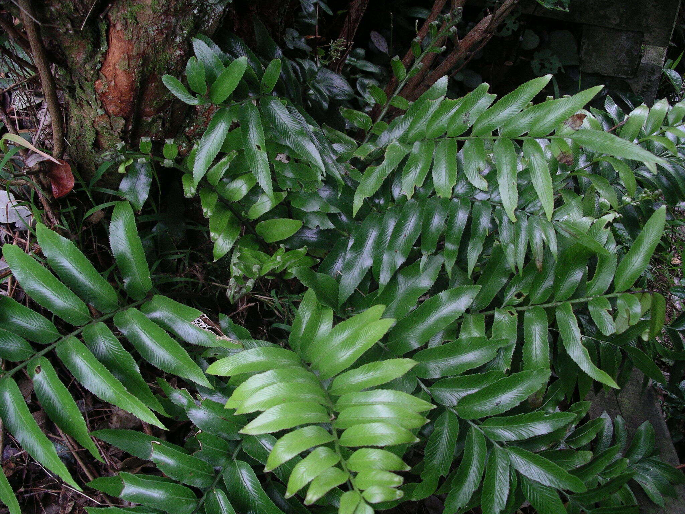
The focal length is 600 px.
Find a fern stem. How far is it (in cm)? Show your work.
Position in the image: (567, 302)
Edges: (478, 312), (647, 290)
Size in pixels = √((647 − 478)² + (312 − 290)²) = 170 px
Real size ≈ 25.7 cm
Depth = focal length × real size ÷ size in pixels = 600 × 25.7 ÷ 170 = 90.7 cm
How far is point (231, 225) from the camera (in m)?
0.985
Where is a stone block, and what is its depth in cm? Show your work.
Position in the image: (610, 51)
Edges: (580, 48), (640, 55)
Size in pixels = √((640 − 580)² + (55 − 48)²) = 60 px
Real size ≈ 17.5 cm
Depth = focal length × real size ÷ size in pixels = 600 × 17.5 ÷ 60 = 175.0 cm
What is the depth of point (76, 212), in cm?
97.4
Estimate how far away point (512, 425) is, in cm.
83.6
